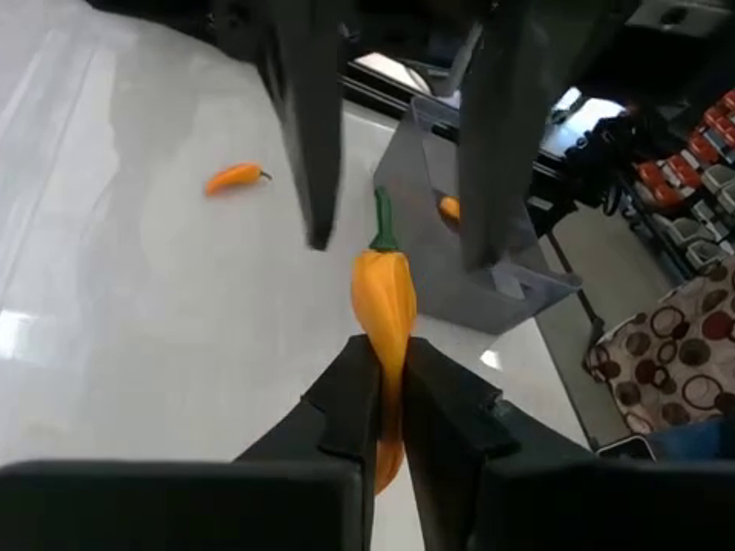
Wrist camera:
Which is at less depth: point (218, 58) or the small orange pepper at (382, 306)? the small orange pepper at (382, 306)
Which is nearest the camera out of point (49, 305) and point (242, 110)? point (49, 305)
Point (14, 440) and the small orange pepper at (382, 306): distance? 7.8 in
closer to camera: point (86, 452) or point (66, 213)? point (86, 452)
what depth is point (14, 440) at 7.9 in
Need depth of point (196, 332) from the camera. 11.0 in
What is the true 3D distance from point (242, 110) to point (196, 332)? 9.4 in
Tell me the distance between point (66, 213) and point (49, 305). 2.6 in
